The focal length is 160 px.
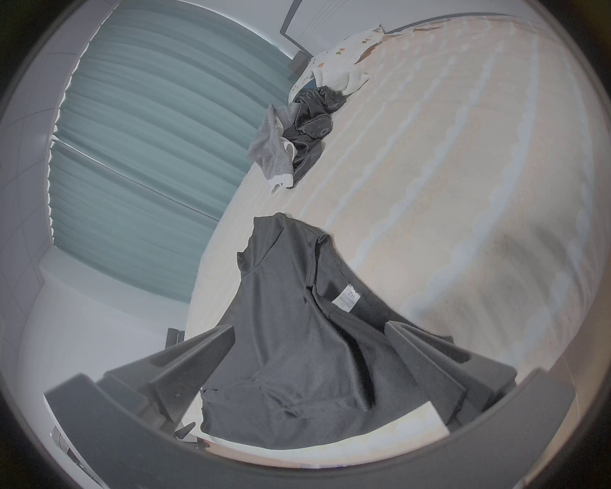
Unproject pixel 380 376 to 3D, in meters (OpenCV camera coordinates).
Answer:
(0.060, 0.104, 0.102)

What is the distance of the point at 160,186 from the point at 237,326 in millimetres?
1756

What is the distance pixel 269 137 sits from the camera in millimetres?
389

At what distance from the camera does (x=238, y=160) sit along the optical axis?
54.70 inches

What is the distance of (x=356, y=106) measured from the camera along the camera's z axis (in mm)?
301

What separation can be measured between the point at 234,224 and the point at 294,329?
67.4cm

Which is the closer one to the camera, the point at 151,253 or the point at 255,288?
the point at 255,288

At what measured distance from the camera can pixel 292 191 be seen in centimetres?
36.2

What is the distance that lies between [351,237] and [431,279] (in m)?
0.098

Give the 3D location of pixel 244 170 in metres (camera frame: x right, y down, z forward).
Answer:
(-0.581, -0.714, 1.456)

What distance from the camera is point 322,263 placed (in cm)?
20.4

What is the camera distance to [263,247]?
13.85 inches

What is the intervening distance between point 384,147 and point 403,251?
15.4 cm

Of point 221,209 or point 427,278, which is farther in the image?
point 221,209

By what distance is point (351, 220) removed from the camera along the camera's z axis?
0.646ft

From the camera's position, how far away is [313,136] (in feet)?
1.136

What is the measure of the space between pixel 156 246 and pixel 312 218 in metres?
2.208

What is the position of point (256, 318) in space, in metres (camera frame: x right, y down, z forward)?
(-0.085, 0.130, 0.268)

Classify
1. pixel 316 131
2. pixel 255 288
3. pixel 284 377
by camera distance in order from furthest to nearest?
pixel 316 131 → pixel 255 288 → pixel 284 377

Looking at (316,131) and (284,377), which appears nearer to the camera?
(284,377)

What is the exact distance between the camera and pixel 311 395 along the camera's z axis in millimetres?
134

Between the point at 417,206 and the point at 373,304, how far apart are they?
10.1cm

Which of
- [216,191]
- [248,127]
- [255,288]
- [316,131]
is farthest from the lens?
[216,191]
